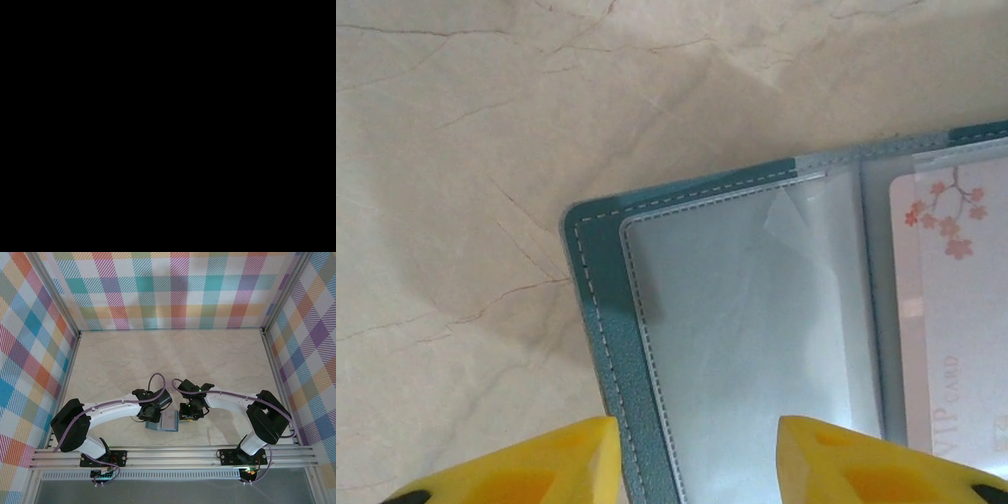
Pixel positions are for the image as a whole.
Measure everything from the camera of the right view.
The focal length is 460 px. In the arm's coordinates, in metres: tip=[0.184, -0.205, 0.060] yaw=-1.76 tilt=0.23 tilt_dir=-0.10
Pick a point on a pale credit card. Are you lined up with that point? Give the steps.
Pale credit card: pixel (984, 323)
Where the gripper would land: (698, 370)
Error right in the picture ≈ 0.073 m
Error up in the picture ≈ 0.014 m
Picture right, in the arm's axes = (cos(yaw), sin(yaw)) = (cos(-1.76), sin(-1.76)) = (-0.188, -0.982)
Picture up, in the arm's axes = (-sin(yaw), cos(yaw)) = (0.982, -0.188)
Move = error right * picture right + error up * picture up = 0.073 * (-0.188, -0.982) + 0.014 * (0.982, -0.188) = (0.000, -0.074) m
Target = tip + move = (0.184, -0.205) + (0.000, -0.074) = (0.184, -0.279) m
Length of the move = sqrt(0.000^2 + (-0.074)^2) = 0.074 m
Lined up (within 0.02 m)? 0.074 >= 0.02, so no
